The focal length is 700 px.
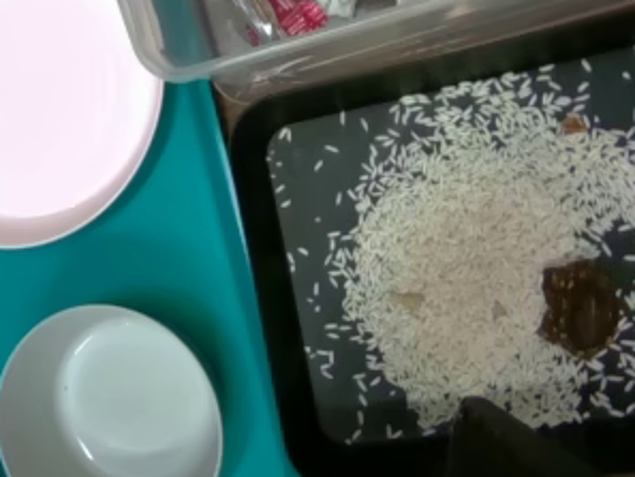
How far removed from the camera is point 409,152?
1.160 feet

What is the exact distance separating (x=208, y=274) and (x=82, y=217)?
7.5cm

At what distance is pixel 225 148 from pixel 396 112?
8.8cm

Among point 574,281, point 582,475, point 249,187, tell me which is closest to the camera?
point 582,475

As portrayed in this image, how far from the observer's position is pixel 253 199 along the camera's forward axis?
1.176ft

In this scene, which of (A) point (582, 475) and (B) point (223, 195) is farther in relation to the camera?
(B) point (223, 195)

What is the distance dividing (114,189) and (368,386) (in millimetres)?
165

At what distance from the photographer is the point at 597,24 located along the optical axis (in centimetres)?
32.9

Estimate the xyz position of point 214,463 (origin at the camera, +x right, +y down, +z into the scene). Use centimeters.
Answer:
(-5.1, 10.9, 34.5)

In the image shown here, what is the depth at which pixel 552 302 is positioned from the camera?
0.34 meters

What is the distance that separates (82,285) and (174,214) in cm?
6.8

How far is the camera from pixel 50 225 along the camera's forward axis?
371mm

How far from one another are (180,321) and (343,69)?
159 millimetres

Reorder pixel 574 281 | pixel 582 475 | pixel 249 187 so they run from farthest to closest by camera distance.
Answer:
pixel 249 187, pixel 574 281, pixel 582 475

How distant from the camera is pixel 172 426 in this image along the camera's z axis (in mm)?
374

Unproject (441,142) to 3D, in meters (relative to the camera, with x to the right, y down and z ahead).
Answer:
(0.059, -0.048, 0.351)

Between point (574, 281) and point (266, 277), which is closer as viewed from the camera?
point (574, 281)

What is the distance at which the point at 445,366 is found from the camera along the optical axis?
35.7cm

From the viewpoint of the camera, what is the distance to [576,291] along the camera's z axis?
0.33 m

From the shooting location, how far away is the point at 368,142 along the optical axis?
356 mm

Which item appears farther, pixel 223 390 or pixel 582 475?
pixel 223 390

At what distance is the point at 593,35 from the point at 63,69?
27.0 centimetres

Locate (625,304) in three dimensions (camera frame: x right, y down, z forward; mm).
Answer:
(138, 29, 345)
